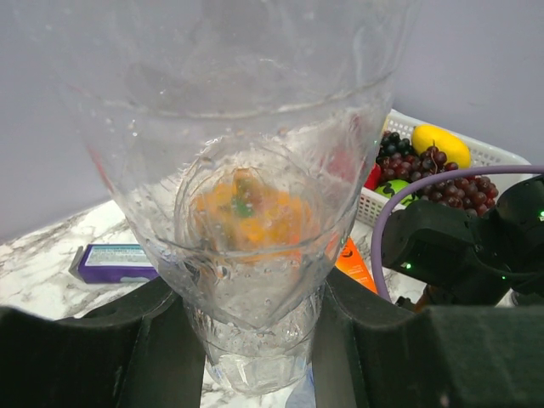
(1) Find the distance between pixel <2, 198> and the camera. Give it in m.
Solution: About 0.53 m.
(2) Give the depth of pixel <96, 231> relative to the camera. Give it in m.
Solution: I'd say 0.59 m.
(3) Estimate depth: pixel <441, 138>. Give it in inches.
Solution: That's 24 in.
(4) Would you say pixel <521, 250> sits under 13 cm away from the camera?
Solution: No
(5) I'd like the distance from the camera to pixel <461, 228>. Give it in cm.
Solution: The camera is 28 cm from pixel <461, 228>.
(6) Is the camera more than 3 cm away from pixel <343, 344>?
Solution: Yes
